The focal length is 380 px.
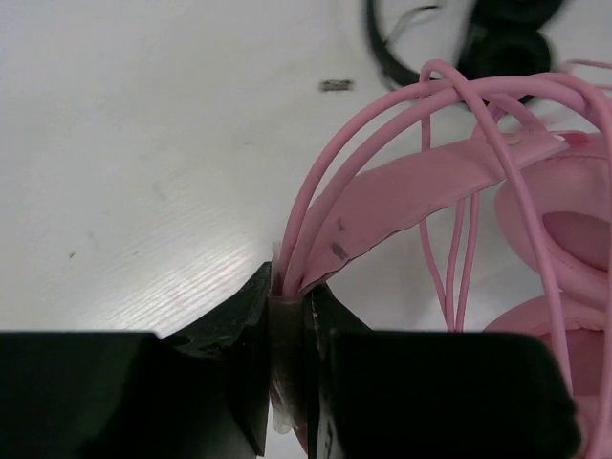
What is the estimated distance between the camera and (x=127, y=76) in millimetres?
307

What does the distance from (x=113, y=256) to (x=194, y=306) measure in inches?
2.99

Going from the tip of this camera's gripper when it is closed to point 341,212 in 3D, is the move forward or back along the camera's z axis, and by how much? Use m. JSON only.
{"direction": "back", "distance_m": 0.026}

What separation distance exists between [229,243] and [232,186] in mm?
47

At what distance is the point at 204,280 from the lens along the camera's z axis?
305mm

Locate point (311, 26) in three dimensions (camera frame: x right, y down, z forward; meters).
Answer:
(0.005, -0.180, 0.324)

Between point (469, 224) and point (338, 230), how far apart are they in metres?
0.243

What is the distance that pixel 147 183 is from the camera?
0.304 metres

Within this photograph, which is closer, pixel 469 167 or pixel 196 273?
pixel 469 167

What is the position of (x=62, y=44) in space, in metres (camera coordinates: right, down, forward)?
(-0.199, -0.154, 0.303)

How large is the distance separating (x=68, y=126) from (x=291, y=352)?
29.0cm

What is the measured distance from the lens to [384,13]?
33.1 centimetres

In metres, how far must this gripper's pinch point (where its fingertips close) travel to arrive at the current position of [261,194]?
0.173

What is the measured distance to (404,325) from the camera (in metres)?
0.318

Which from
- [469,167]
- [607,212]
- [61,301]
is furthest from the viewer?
[61,301]

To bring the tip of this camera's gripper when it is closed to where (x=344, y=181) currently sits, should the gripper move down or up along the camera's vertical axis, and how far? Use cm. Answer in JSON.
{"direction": "up", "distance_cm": 3.4}

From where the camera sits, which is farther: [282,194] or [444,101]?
[282,194]

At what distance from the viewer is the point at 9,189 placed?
29.4 centimetres

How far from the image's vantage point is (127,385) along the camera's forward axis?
35 mm

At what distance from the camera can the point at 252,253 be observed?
1.016 ft

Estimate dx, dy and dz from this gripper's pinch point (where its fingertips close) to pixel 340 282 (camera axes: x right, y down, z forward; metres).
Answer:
(0.035, 0.025, 0.166)

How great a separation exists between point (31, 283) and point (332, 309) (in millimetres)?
296

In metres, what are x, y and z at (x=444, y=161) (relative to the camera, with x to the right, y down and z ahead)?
(0.047, -0.025, 0.128)

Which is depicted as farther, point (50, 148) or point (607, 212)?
point (50, 148)

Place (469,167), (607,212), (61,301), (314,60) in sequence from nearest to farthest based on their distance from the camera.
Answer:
(469,167), (607,212), (61,301), (314,60)

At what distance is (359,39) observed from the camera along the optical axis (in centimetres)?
32.8

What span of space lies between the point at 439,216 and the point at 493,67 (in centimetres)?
12.8
